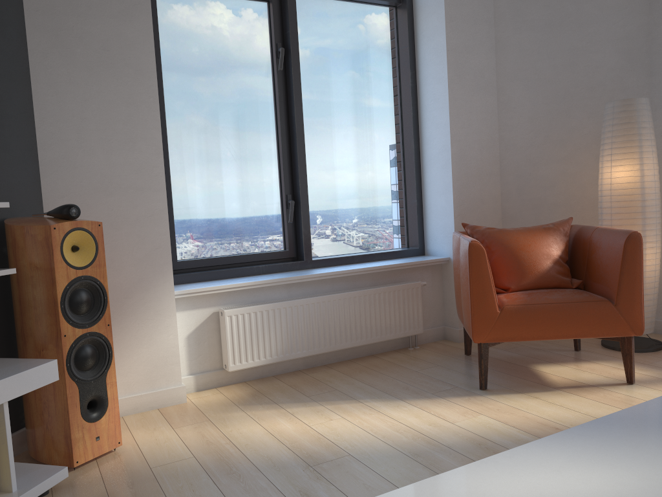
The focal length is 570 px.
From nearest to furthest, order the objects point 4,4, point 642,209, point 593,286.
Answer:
1. point 4,4
2. point 593,286
3. point 642,209

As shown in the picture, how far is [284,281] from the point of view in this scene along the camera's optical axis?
3456 mm

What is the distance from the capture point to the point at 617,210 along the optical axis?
352 centimetres

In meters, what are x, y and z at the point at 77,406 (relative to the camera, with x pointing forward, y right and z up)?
(2.33, -1.03, -0.64)

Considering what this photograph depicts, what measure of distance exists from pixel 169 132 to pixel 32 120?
2.91ft

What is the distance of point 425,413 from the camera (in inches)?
108

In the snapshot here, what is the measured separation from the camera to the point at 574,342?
3635 millimetres

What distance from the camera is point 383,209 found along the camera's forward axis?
13.9ft

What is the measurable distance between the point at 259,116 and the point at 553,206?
2158 mm

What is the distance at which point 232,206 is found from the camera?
3690 millimetres

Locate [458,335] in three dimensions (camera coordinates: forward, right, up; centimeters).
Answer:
(402, 90, -61)

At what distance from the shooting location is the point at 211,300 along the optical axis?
3321 mm

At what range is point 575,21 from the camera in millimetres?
3943

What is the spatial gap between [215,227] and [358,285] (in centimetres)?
100

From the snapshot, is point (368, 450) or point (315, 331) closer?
point (368, 450)

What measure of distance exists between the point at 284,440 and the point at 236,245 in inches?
60.1

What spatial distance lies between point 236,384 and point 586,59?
3.17 meters

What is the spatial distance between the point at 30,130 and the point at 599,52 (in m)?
3.56

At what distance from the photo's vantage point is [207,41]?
141 inches

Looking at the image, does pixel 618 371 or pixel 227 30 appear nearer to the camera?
pixel 618 371

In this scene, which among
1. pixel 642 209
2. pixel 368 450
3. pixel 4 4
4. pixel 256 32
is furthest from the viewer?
pixel 256 32

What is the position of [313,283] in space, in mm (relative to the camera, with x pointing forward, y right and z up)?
(3638, -109, -219)

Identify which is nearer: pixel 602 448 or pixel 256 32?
pixel 602 448
